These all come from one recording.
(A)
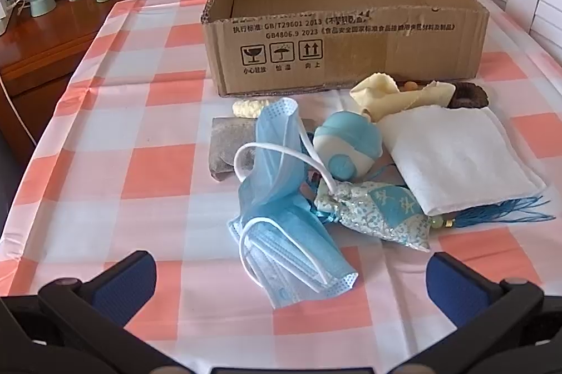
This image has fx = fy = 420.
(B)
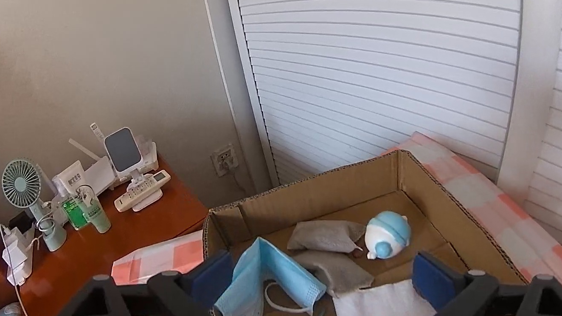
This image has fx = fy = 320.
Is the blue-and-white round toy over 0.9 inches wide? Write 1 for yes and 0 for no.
1
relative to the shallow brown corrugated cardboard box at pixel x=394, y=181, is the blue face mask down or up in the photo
Down
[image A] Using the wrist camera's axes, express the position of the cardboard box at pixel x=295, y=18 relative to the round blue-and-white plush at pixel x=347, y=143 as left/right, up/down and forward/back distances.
1.3 inches to the left, 4.1 inches up, 2.1 inches forward
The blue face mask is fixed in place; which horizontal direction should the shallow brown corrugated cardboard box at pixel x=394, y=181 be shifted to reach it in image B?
Left
